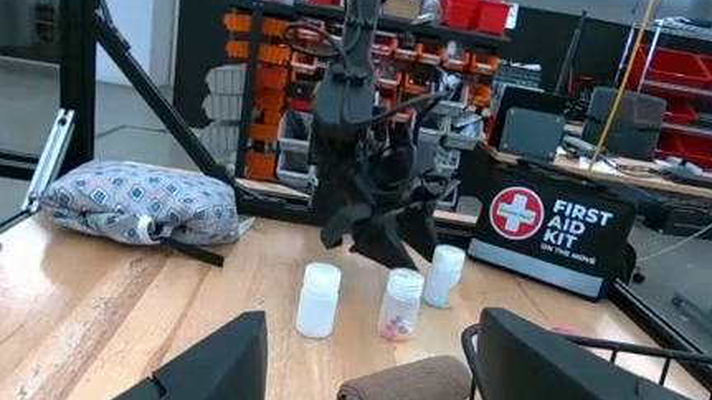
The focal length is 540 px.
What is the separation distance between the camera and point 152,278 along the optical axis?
0.516m

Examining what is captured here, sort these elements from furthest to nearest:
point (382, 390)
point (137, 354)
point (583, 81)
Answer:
point (583, 81) → point (137, 354) → point (382, 390)

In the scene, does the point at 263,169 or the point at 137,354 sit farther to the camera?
the point at 263,169

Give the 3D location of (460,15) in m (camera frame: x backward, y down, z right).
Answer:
(-2.224, -0.732, 0.409)

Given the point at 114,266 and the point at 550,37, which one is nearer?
the point at 114,266

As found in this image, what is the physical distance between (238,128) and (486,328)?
278.7cm

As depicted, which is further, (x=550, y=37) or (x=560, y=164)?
(x=550, y=37)

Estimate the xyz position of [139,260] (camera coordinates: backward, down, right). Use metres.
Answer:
(-0.547, 0.064, -0.230)

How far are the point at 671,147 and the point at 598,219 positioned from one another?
10.944 feet

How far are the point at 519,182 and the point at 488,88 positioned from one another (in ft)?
5.619

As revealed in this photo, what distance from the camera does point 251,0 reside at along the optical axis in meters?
2.562

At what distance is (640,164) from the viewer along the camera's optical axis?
2592 mm

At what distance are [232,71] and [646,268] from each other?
108.73 inches

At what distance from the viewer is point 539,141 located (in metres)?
2.249

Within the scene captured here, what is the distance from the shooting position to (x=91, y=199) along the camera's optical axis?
56.2 cm

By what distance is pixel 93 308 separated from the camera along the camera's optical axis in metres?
0.442

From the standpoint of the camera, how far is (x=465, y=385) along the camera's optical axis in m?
0.398

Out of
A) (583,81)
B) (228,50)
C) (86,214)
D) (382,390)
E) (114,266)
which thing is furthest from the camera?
(583,81)

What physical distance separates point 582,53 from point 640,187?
3.001 m

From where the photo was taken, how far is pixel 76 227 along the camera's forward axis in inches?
22.33

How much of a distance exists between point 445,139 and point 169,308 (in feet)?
6.263

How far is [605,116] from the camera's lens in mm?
3169

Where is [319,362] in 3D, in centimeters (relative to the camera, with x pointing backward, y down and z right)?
(-43.0, 13.4, -3.1)
